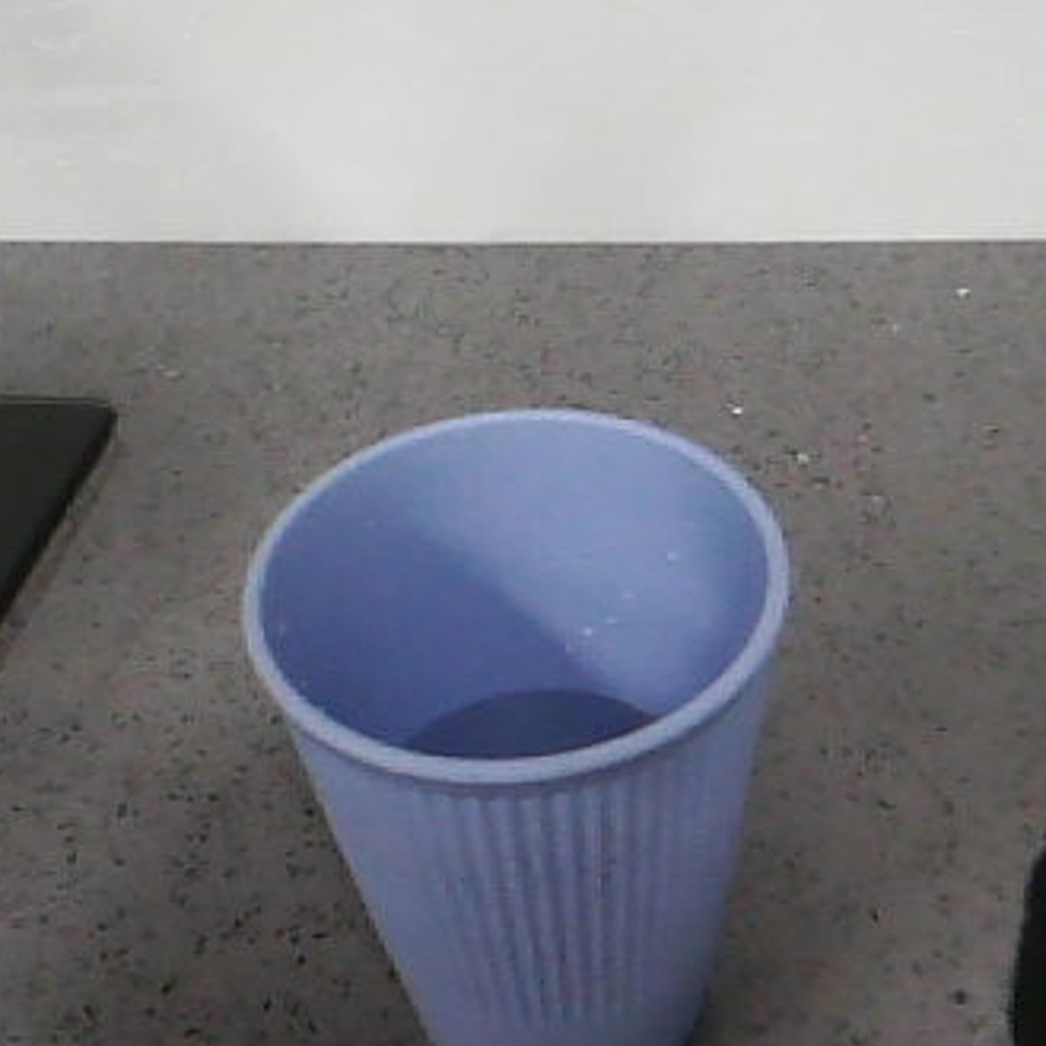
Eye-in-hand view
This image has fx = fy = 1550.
Measure longest side of the pale blue ribbed cup.
The longest visible dimension of the pale blue ribbed cup is 10.9 cm.
need width of the pale blue ribbed cup
The real width of the pale blue ribbed cup is roughly 7.2 cm.
If I'm looking through this camera, how far away is the pale blue ribbed cup?
Seen from the camera, the pale blue ribbed cup lies at a depth of 28.4 cm.
